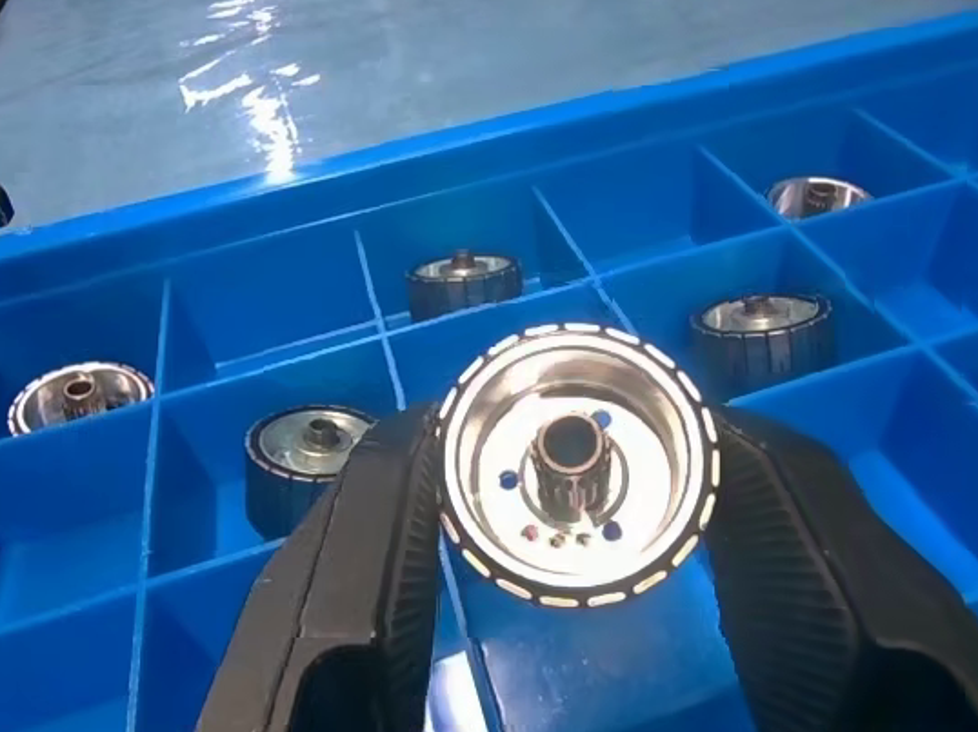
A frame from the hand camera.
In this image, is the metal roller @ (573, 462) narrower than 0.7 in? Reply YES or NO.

NO

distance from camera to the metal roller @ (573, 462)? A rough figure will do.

9 cm

